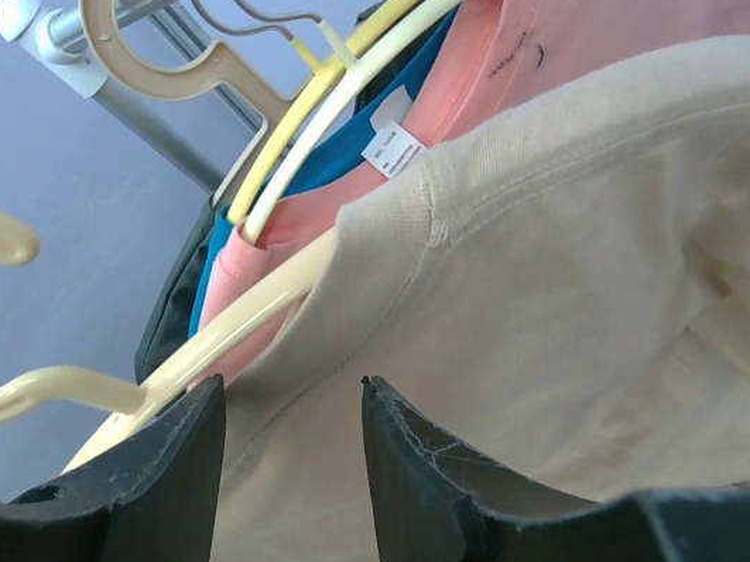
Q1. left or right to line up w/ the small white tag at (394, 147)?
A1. right

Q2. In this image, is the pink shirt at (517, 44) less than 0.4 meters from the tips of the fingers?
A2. yep

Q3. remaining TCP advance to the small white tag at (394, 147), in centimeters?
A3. 18.6 centimeters

